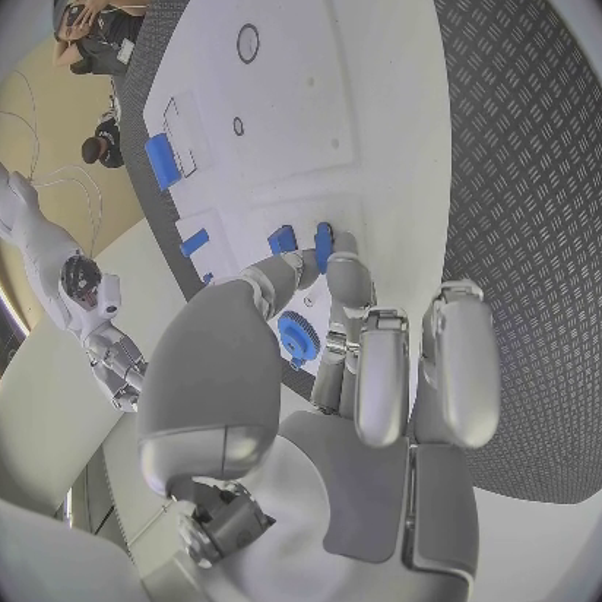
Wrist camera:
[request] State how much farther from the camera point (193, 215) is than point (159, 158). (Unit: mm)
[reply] Point (193, 215) is 53 millimetres farther back.
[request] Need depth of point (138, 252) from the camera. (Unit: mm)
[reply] 1206 millimetres or so.
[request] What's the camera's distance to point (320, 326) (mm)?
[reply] Roughly 206 millimetres from the viewpoint.
